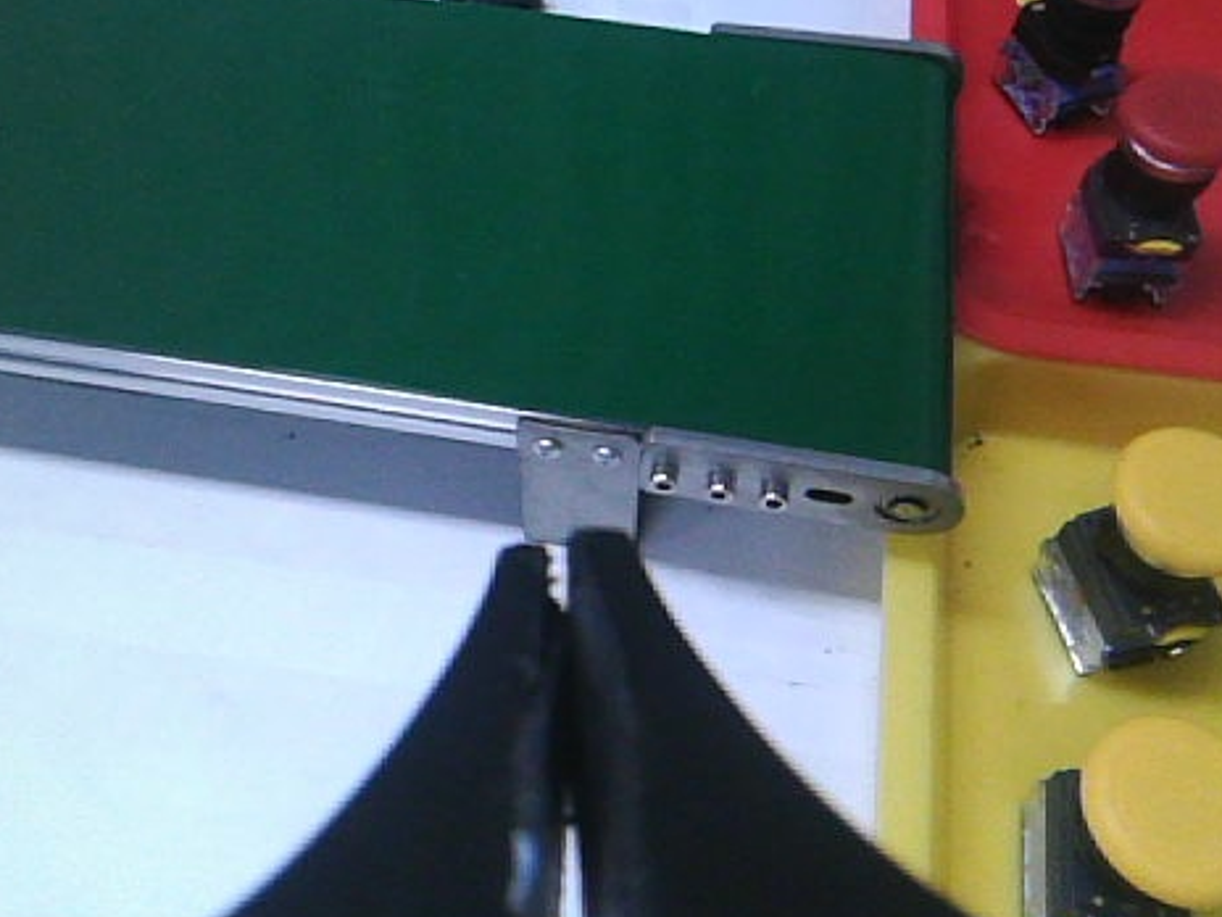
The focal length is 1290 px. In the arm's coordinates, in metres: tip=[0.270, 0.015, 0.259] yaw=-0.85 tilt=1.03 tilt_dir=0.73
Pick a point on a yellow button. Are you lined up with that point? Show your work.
Yellow button: pixel (1178, 810)
Spot straight below the gripper: below the image
Gap right in the image: about 0.116 m
Gap up in the image: about 0.034 m
Image right, in the arm's axes = (cos(yaw), sin(yaw)) = (cos(-0.85), sin(-0.85)) = (0.660, -0.751)
Image up, in the arm's axes = (-sin(yaw), cos(yaw)) = (0.751, 0.660)
Move = gap right * image right + gap up * image up = 0.116 * (0.660, -0.751) + 0.034 * (0.751, 0.660) = (0.102, -0.065) m
Goal = tip + move = (0.270, 0.015) + (0.102, -0.065) = (0.372, -0.050) m
Distance to move = sqrt(0.102^2 + (-0.065)^2) = 0.121 m
Lined up (within 0.02 m)? 0.121 >= 0.02, so no
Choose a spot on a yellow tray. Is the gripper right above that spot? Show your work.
Yellow tray: pixel (986, 704)
Spot straight below the gripper: below the image
Gap right in the image: about 0.104 m
Gap up in the image: about 0.083 m
Image right, in the arm's axes = (cos(yaw), sin(yaw)) = (cos(-0.85), sin(-0.85)) = (0.660, -0.751)
Image up, in the arm's axes = (-sin(yaw), cos(yaw)) = (0.751, 0.660)
Move = gap right * image right + gap up * image up = 0.104 * (0.660, -0.751) + 0.083 * (0.751, 0.660) = (0.131, -0.023) m
Goal = tip + move = (0.270, 0.015) + (0.131, -0.023) = (0.401, -0.008) m
Distance to move = sqrt(0.131^2 + (-0.023)^2) = 0.133 m
Lined up (within 0.02 m)? 0.133 >= 0.02, so no
